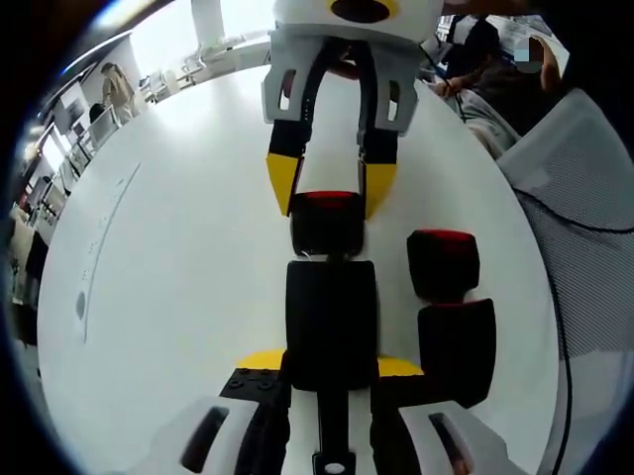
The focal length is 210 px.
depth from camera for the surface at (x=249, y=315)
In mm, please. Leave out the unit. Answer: 132
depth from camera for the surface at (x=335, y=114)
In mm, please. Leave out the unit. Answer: 237
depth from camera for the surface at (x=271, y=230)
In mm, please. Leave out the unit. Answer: 160
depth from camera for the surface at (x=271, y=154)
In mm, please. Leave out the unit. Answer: 123
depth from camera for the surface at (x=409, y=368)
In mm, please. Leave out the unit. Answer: 83
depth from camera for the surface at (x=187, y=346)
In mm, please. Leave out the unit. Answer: 119
